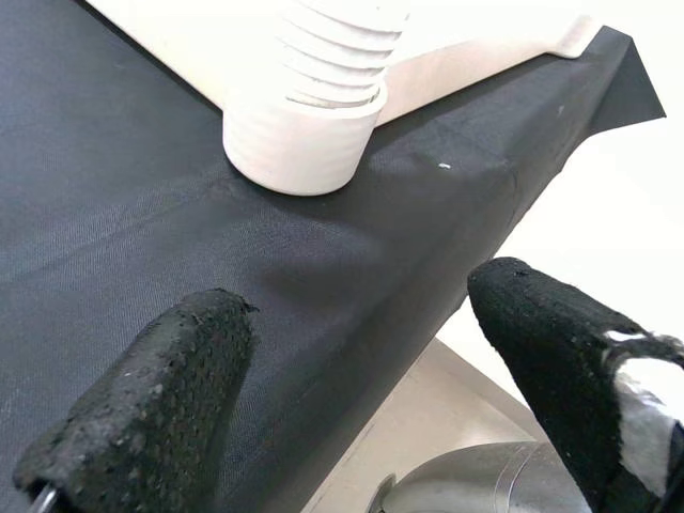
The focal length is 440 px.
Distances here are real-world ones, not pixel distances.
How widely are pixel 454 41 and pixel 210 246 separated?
178 mm

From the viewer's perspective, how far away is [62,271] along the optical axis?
12.2 cm

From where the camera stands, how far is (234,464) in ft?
0.333

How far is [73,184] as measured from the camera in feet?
0.469

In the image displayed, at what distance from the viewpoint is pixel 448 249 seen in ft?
0.608

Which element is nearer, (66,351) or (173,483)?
(173,483)

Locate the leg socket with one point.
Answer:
(310, 118)

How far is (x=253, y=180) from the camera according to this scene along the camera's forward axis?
162mm

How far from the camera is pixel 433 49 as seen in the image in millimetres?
213

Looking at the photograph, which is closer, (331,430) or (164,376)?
(164,376)

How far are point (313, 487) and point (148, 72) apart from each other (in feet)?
0.604

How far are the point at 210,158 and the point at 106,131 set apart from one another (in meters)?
0.040

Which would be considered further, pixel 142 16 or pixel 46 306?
pixel 142 16

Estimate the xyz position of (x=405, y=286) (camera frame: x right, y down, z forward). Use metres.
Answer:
(0.022, 0.009, 0.160)

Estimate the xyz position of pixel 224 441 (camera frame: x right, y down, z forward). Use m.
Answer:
(-0.028, 0.042, 0.103)

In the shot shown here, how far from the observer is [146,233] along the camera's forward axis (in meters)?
0.137

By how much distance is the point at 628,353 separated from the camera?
6.0 cm

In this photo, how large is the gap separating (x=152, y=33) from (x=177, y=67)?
0.054ft
